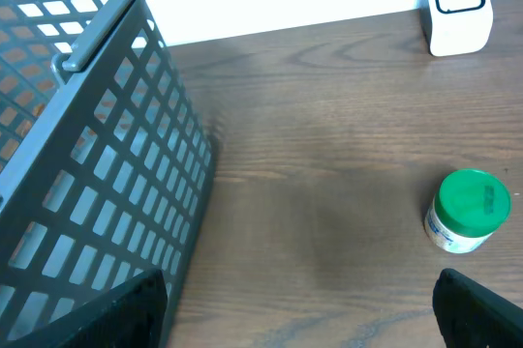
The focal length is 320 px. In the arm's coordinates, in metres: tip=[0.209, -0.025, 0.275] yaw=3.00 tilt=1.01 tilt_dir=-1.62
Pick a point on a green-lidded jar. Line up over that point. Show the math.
Green-lidded jar: pixel (468, 213)
Where the gripper would land: (334, 343)
Offset right in the image ≈ 0.135 m
Offset up in the image ≈ 0.104 m
Image right, in the arm's axes = (cos(yaw), sin(yaw)) = (cos(3.00), sin(3.00)) = (-0.990, 0.141)
Image up, in the arm's axes = (-sin(yaw), cos(yaw)) = (-0.141, -0.990)
Move = offset right × image right + offset up × image up = 0.135 × (-0.990, 0.141) + 0.104 × (-0.141, -0.990) = (-0.148, -0.084) m
Goal = tip + move = (0.209, -0.025) + (-0.148, -0.084) = (0.061, -0.109) m
Distance to move = √((-0.148)² + (-0.084)²) = 0.170 m
Already lined up (within 0.02 m)? 0.170 ≥ 0.02, so no
